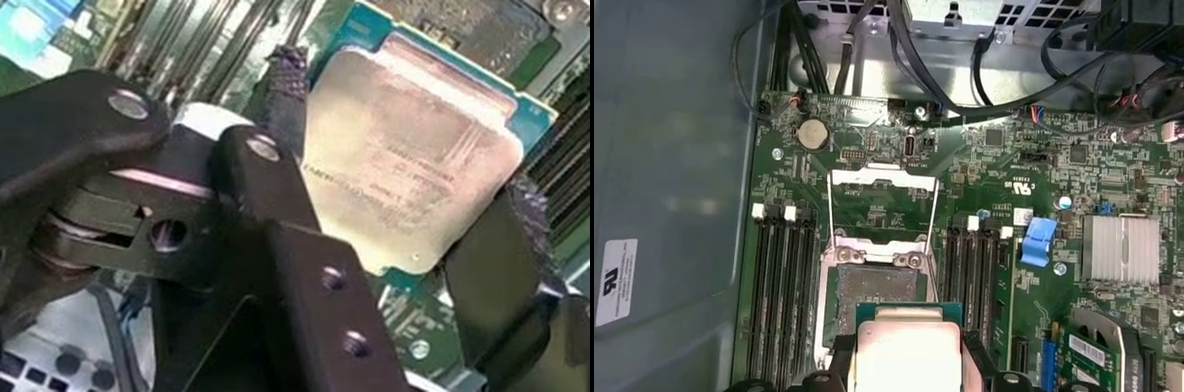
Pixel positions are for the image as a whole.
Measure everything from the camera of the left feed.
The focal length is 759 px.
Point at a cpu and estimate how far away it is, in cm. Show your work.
Position in the image: (413, 143)
Opposite edges: (307, 96), (485, 205)
Apparent span = √((485 - 307)² + (205 - 96)²) = 209 px
Physical span ≈ 4.2 cm
Depth = focal length × physical span / apparent span = 759 × 4.2 / 209 = 15.3 cm
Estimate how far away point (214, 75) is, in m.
0.232
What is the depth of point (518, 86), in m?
0.232
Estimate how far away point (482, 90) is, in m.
0.142
